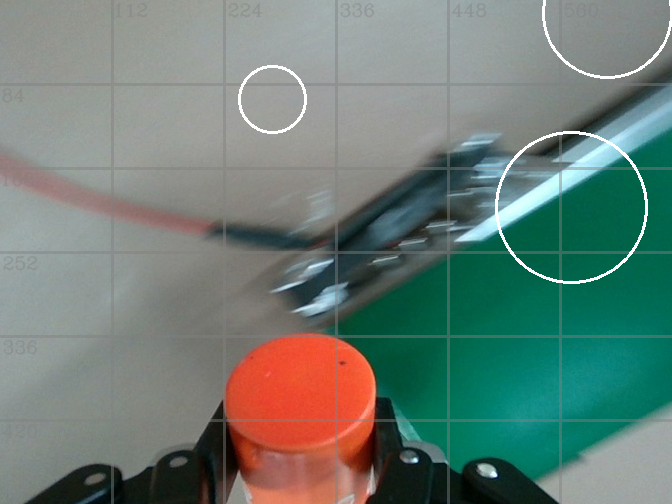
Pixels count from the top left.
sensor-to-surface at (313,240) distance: 0.25 m
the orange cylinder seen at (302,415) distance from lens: 0.12 m
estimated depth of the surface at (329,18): 0.22 m
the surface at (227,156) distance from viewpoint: 0.23 m
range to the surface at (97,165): 0.23 m
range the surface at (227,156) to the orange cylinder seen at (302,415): 0.16 m
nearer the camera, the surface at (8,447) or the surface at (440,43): The surface at (440,43)
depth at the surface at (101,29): 0.21 m
